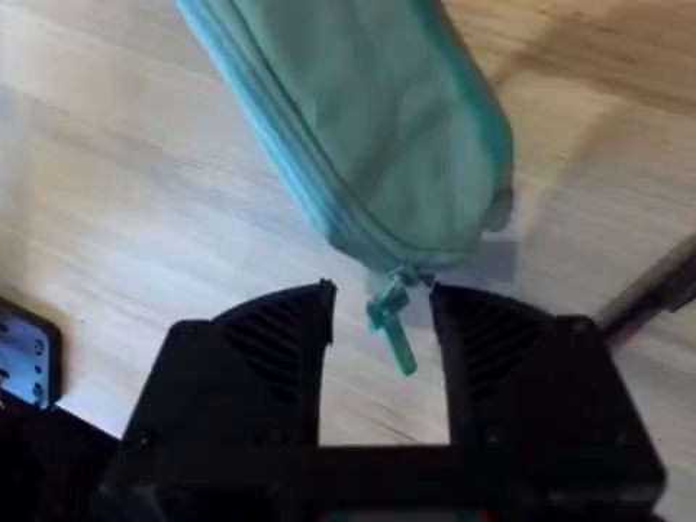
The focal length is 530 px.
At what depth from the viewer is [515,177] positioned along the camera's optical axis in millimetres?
231

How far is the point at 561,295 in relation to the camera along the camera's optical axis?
0.24m

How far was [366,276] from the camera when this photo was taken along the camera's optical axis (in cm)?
27.6

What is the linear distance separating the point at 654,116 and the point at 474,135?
73 mm

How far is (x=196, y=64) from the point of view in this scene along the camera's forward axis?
0.28 meters

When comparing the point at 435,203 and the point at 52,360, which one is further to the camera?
the point at 52,360

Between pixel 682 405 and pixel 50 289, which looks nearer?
pixel 682 405

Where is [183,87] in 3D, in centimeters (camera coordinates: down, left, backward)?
(-9.1, 8.6, -28.2)

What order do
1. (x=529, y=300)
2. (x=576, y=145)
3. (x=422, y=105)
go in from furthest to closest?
(x=529, y=300) > (x=576, y=145) > (x=422, y=105)

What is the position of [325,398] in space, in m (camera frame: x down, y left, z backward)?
(0.080, 0.013, -0.310)

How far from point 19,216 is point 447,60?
11.94 inches

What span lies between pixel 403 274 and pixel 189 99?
0.533 feet

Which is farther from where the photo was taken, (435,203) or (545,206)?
(545,206)

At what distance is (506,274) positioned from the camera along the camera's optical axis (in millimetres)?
246

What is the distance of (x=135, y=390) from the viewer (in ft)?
1.22

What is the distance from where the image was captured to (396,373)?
0.29 meters

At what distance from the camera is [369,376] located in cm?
29.4

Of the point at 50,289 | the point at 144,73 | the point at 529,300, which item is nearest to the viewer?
the point at 529,300

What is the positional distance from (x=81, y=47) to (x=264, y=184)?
130 millimetres

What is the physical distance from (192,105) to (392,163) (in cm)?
13.8

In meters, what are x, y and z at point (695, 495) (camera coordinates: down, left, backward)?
(0.111, -0.164, -0.242)

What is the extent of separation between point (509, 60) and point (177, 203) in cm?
19.4

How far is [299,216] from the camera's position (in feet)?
0.92
